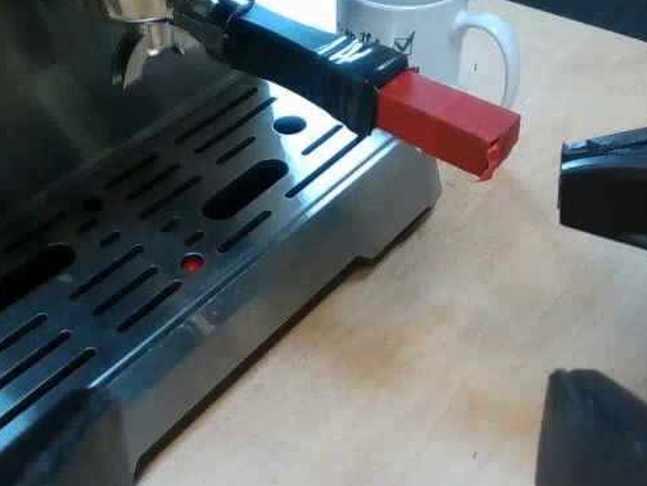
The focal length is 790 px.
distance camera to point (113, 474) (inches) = 4.4
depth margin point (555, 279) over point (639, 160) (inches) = 7.9
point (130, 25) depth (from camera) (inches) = 13.1
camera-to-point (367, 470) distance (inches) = 13.6
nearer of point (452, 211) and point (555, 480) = point (555, 480)
